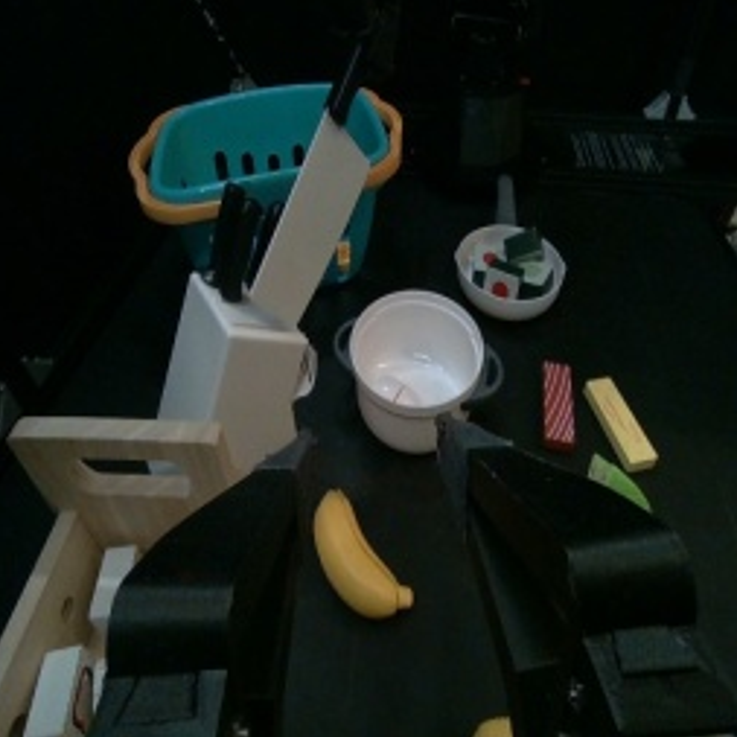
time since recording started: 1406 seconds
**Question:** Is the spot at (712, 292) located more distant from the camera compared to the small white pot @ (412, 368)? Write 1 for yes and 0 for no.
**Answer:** 1

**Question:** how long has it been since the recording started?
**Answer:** it's been 1406 seconds since the recording started.

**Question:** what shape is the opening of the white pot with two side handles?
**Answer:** round

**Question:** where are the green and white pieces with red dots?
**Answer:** they're in the small white pan with the grey handle.

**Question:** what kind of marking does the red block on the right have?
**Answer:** it has white diagonal stripes.

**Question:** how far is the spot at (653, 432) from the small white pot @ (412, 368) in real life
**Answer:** 8.4 inches or so.

